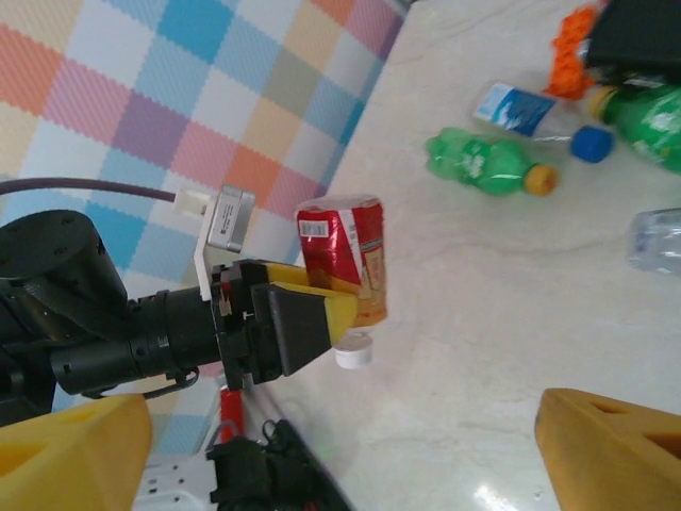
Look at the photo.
the blue-capped bottle at <540, 117> width (real):
43mm
required jaw opening for the yellow cap at <543, 178>:
33mm
the green bottle at <491, 164> width (real):
55mm
